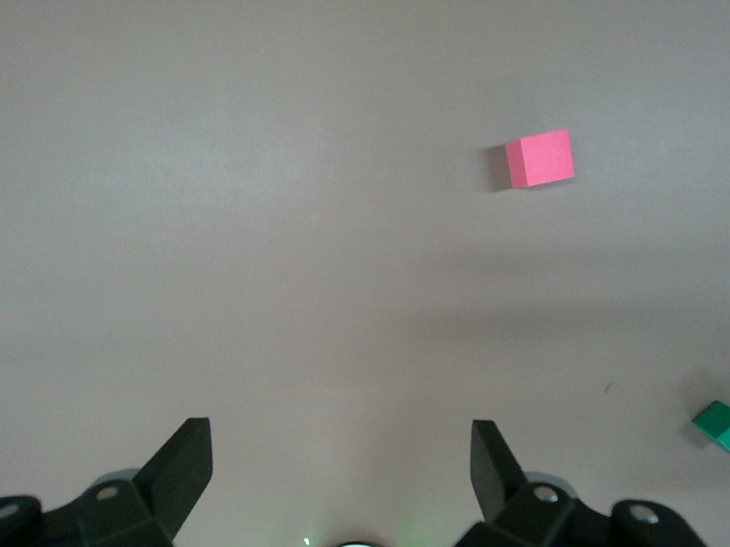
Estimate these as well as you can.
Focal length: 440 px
Operator: Estimate the distance between the camera and the surface at [640, 325].
Robot: The surface at [640, 325] sits 63.7 cm from the camera.
Operator: What's the distance to the surface at [35, 352] from the camera position?
Robot: The distance from the camera to the surface at [35, 352] is 64.8 cm.
Operator: is the surface at [581, 318] further away than 120 cm from cam
Robot: no
Operator: Is it more than 140 cm from the camera to the surface at [707, 251]?
Robot: no
Operator: Depth estimate for the surface at [47, 144], please.
Robot: Seen from the camera, the surface at [47, 144] lies at a depth of 59.6 cm.
Operator: Estimate depth: the surface at [371, 32].
Robot: By my estimate, the surface at [371, 32] is 57.1 cm from the camera.
Operator: What's the z-distance of the surface at [187, 344] from the camera?
Robot: The surface at [187, 344] has a depth from the camera of 64.5 cm.
Operator: What's the straight distance from the surface at [47, 144] over to the surface at [640, 325]?
Robot: In the real scene, the surface at [47, 144] and the surface at [640, 325] are separated by 87.0 cm, point to point.
